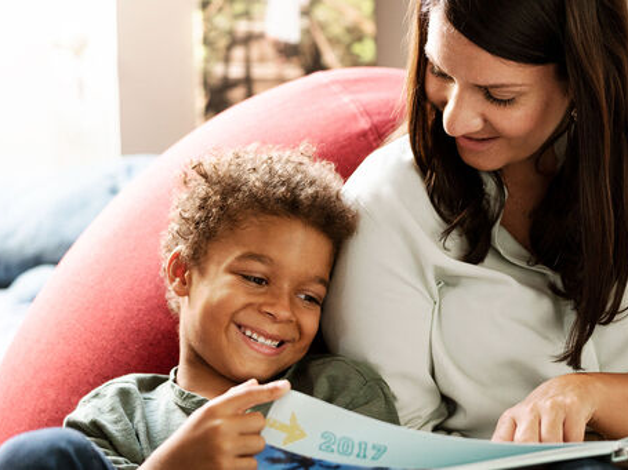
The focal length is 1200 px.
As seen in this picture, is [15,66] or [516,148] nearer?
[516,148]

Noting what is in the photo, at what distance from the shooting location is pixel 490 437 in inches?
44.2

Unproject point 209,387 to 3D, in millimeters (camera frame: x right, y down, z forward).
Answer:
(-91, 134, 1057)

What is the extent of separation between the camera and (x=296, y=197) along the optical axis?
107cm

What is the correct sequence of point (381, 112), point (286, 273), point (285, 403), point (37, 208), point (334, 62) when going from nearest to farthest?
point (285, 403)
point (286, 273)
point (381, 112)
point (37, 208)
point (334, 62)

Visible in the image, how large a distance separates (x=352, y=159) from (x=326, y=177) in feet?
0.66

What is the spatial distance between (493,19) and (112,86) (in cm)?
190

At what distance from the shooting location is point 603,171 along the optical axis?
1.08m

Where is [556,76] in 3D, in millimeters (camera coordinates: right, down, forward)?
(217, -142, 1067)

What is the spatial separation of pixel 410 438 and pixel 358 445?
38 mm

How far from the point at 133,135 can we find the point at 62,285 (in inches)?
59.3

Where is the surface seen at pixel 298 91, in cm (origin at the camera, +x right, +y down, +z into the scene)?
(-2, -18, 150)

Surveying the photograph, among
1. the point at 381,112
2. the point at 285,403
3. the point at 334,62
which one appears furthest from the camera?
the point at 334,62

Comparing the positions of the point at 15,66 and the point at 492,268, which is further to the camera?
the point at 15,66

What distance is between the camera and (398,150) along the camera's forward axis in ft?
3.78

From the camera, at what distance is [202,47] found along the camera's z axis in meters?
2.76

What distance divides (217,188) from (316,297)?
13 centimetres

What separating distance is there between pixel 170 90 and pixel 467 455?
2057 millimetres

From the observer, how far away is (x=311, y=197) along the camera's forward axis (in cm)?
107

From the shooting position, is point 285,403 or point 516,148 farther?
point 516,148

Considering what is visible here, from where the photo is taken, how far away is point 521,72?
1.04m

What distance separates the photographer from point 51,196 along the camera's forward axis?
240 centimetres

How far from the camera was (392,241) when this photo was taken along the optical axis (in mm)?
1091
